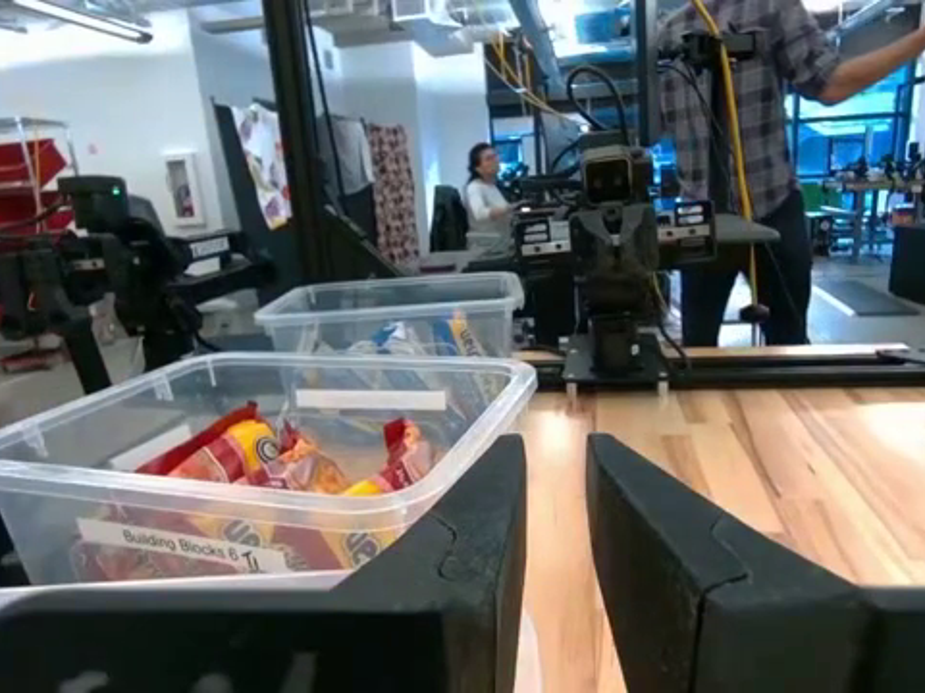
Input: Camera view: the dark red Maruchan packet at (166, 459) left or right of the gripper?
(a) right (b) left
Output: b
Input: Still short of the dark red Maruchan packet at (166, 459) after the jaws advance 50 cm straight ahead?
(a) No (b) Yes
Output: a
